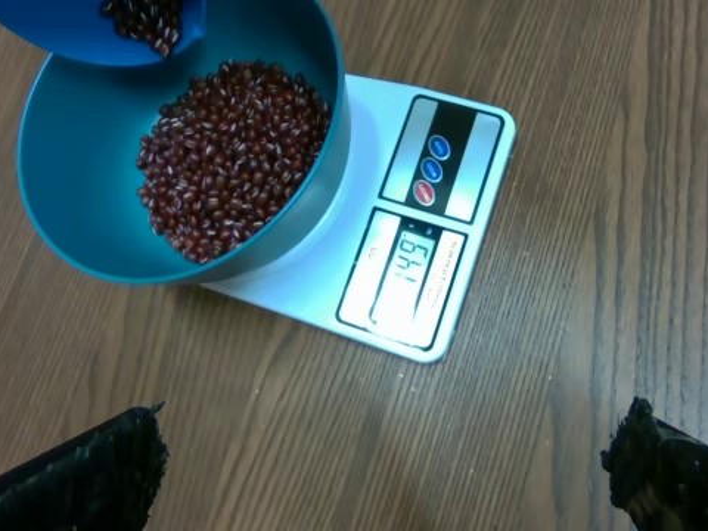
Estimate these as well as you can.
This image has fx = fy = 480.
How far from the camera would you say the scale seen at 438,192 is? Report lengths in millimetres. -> Estimated at 268 mm.
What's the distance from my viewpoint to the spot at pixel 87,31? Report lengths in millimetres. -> About 257 mm.
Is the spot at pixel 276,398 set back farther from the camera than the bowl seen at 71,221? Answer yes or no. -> yes
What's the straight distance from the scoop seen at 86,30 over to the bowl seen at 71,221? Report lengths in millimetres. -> It's about 100 mm.
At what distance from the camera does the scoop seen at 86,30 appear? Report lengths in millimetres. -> It's roughly 257 mm from the lens.
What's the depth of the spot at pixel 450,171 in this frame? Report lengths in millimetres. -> It's about 269 mm away.
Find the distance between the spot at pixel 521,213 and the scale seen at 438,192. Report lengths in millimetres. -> Just about 50 mm.
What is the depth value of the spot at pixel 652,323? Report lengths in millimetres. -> Its depth is about 234 mm.
